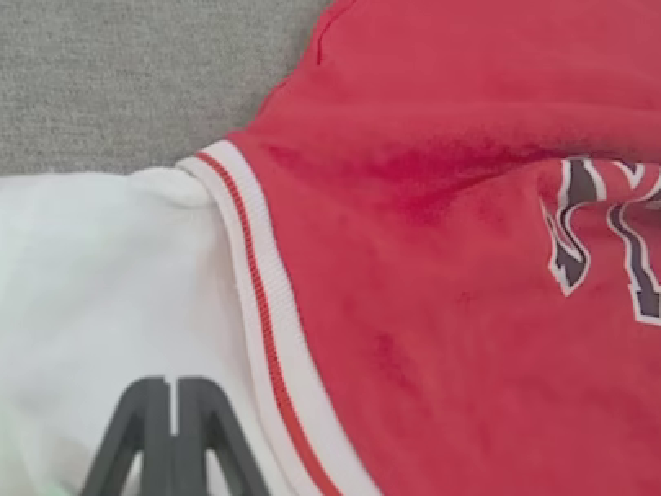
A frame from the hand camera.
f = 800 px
* **depth of pixel x=306, y=478:** 0.148 metres.
* **pixel x=268, y=80 vs pixel x=252, y=178 nearer:** Pixel x=252, y=178.
* **distance camera to pixel x=103, y=74:** 0.182 metres.
* **estimated depth of pixel x=13, y=28:** 0.179 metres.
